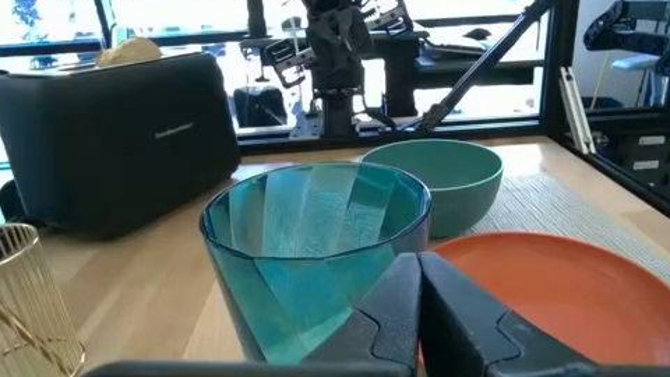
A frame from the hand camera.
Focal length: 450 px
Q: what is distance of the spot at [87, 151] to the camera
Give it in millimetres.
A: 477 mm
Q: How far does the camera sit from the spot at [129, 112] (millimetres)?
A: 504 mm
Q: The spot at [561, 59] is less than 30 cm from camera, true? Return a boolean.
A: False
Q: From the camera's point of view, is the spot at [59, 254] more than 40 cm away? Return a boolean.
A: True
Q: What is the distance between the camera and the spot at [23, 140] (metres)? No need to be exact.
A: 0.49 m
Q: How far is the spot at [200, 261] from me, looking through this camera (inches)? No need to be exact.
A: 18 in
